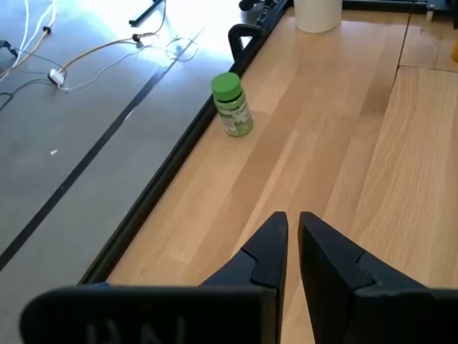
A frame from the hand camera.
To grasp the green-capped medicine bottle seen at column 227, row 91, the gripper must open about 4.5cm.
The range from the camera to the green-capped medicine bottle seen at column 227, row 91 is 44.5cm.
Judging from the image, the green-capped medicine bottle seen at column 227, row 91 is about 10.1cm long.
